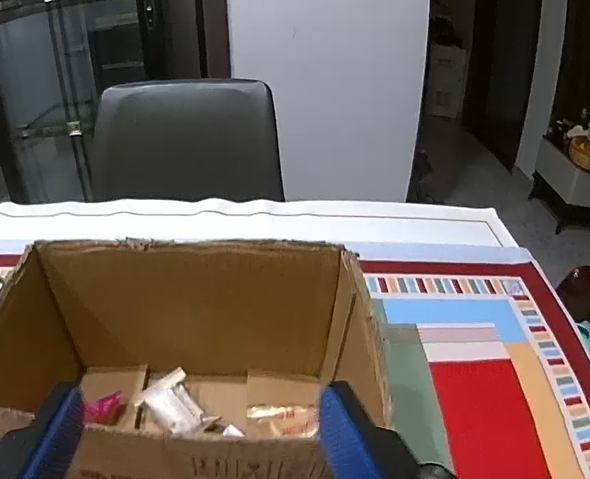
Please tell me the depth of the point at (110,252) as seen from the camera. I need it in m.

0.287 meters

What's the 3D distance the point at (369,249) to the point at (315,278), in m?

0.266 meters

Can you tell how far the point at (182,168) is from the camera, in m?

0.849 meters

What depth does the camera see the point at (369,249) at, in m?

0.562 meters

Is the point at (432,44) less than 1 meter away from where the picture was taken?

No

